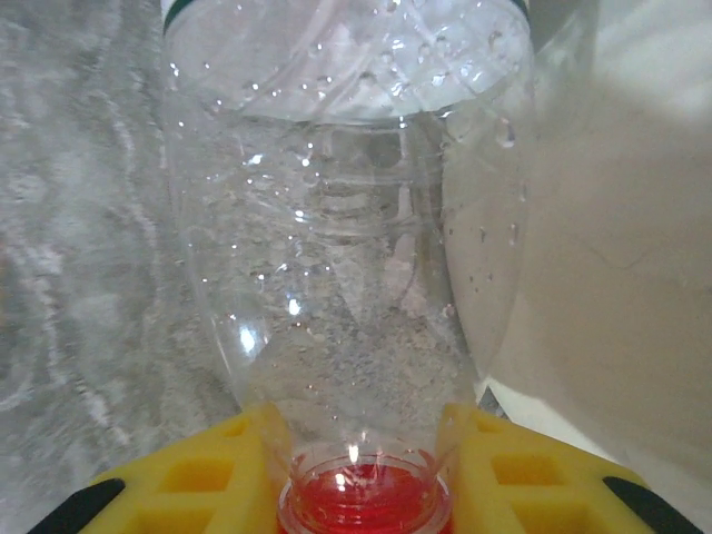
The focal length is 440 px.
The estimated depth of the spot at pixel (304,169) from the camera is 11 cm.
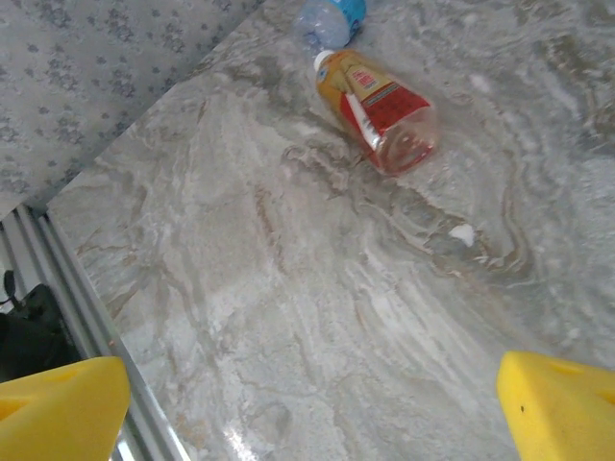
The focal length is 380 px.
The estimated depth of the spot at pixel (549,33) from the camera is 39 cm.
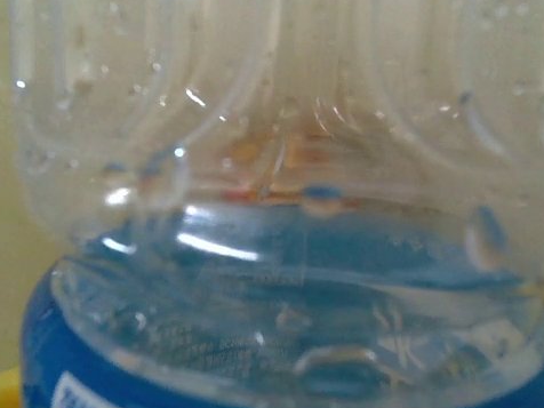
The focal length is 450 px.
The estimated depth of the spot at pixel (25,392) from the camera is 7 cm.
